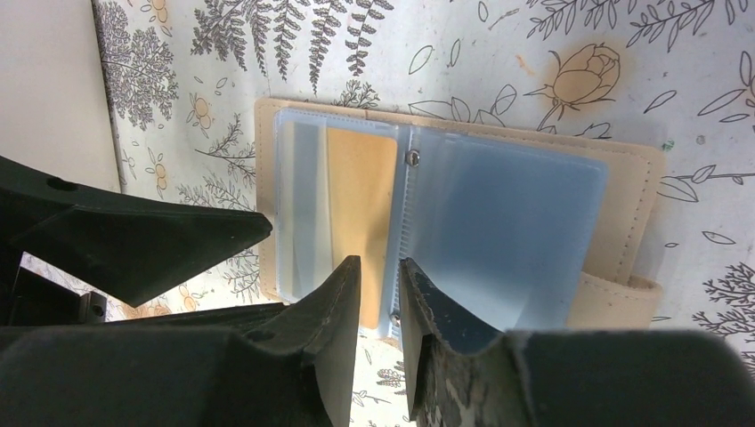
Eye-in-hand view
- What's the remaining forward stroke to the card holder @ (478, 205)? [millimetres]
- Around 10 mm.
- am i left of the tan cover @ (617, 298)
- Yes.
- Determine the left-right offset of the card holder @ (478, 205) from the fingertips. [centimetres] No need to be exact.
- Right: 4 cm.
